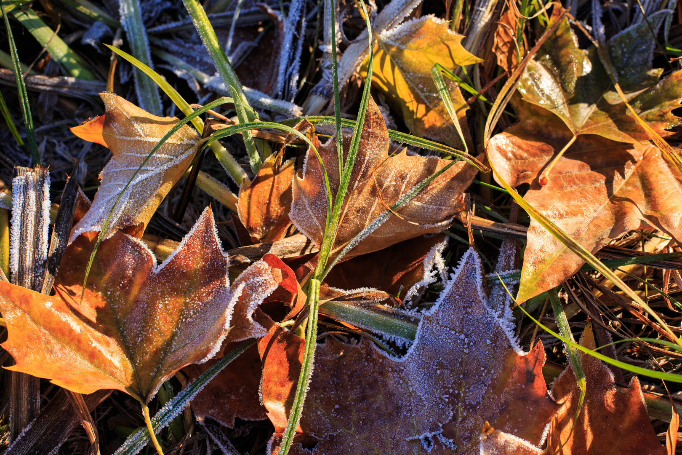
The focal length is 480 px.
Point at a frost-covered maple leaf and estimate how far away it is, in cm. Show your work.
Position in the image: (127, 159)
Opposite edges: (107, 236), (150, 114)
Apparent span = √((150 − 107)² + (236 − 114)²) = 129 px
Real span ≈ 6.2 cm
Distance = focal length × real span ÷ apparent span = 480 × 6.2 ÷ 129 = 23.1 cm
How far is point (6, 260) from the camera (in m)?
0.250
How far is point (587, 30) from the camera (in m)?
0.290
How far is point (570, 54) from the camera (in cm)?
27.1
